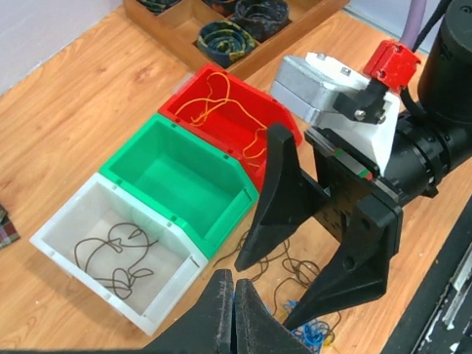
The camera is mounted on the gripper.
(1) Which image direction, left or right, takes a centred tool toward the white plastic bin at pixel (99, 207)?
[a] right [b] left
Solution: b
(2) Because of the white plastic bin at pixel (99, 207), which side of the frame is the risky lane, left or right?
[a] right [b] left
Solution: b
